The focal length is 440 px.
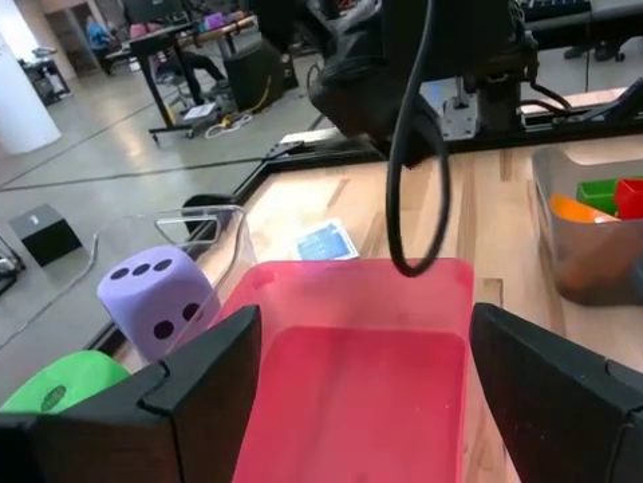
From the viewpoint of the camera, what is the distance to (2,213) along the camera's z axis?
3842 mm

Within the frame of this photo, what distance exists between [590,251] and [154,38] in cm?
438.5

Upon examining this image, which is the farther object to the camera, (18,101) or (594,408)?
(18,101)

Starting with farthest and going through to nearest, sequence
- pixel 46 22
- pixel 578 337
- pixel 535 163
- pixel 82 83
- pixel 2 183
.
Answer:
1. pixel 82 83
2. pixel 46 22
3. pixel 2 183
4. pixel 535 163
5. pixel 578 337

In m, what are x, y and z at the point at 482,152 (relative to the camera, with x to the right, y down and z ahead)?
(0.225, -0.124, 0.600)

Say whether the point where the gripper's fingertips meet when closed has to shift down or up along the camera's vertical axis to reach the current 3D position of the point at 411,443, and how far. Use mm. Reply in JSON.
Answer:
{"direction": "down", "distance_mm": 110}

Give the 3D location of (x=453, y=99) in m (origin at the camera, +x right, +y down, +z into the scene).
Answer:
(0.221, -0.237, 0.724)

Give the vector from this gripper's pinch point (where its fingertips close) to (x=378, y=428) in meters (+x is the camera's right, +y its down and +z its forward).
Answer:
(0.027, 0.107, 0.182)

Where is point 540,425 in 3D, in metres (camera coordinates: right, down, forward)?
(0.039, 0.033, 0.076)

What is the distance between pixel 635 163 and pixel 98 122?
20.574ft

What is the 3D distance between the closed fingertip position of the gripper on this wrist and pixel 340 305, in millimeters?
264

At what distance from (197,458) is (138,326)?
32.2 centimetres

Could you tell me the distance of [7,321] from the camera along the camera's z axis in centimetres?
236.7

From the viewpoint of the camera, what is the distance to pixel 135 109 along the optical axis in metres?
5.699

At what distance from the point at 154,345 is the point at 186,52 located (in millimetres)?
4816

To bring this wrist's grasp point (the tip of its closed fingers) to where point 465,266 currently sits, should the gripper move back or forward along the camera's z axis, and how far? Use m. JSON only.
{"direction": "forward", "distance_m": 0.197}

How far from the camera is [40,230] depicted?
281.9cm

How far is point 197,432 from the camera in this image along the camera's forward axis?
67mm

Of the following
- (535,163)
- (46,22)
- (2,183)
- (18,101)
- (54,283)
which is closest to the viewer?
(535,163)

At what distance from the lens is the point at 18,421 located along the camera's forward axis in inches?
1.38

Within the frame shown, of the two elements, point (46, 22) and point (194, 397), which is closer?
point (194, 397)

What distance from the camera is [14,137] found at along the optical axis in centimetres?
518.9

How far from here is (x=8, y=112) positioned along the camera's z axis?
504.8cm

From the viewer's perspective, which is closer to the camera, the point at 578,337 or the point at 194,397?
the point at 194,397

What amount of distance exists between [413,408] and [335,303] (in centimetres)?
11.0

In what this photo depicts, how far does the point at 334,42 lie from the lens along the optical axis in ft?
0.986

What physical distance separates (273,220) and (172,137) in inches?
171.00
